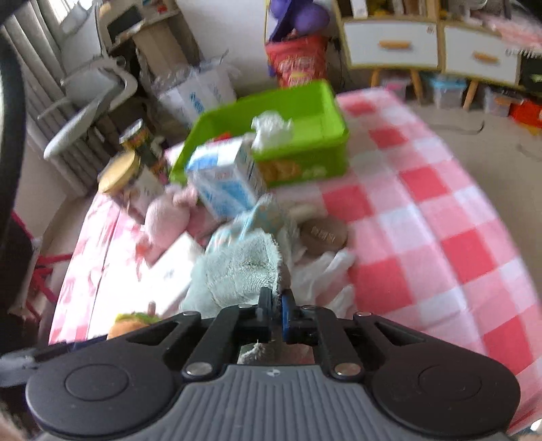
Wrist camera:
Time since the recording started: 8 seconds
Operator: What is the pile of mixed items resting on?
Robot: The pile is resting on a pink and white patterned cloth.
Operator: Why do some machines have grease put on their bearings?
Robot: Grease reduces friction and wear so the parts turn smoothly.
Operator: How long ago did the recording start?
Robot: 8 seconds ago
Operator: When you look at this photo, can you tell me which of the two, pixel column 206, row 69 or the spot @ column 273, row 127, is positioned farther away from the camera that took it?
Robot: pixel column 206, row 69
Operator: Depth of pixel column 301, row 317 from the viewer? Roughly is fine.
Robot: about 96 mm
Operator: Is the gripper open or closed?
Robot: Closed, or nearly closed
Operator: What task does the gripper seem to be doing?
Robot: It seems to be picking up a pale grey-green cloth from a pile of mixed items.
Operator: Is the brown round compact @ column 324, row 234 nearer than 200 mm to the camera or not? (yes/no)
Robot: no
